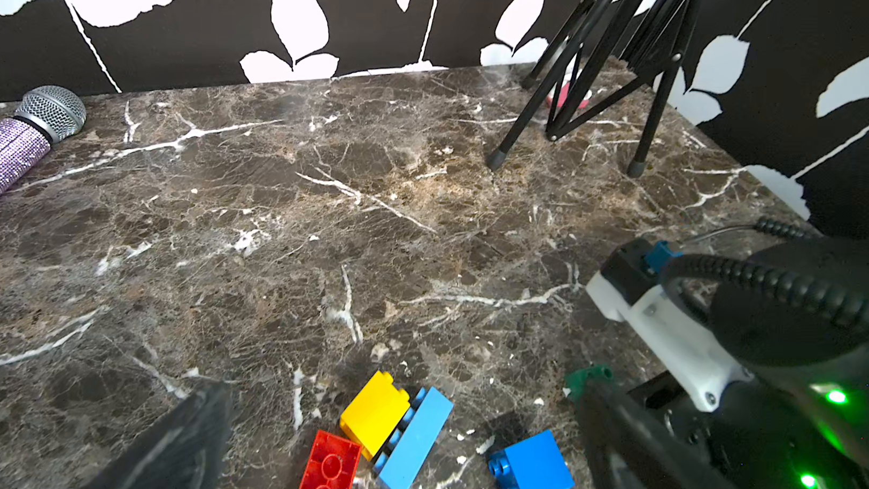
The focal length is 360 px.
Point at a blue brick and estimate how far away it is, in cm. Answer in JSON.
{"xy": [530, 471], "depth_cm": 24.0}
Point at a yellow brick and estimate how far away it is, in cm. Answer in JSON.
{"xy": [380, 404], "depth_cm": 25.1}
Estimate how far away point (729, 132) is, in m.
0.62
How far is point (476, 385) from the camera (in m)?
0.30
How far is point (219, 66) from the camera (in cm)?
50.1
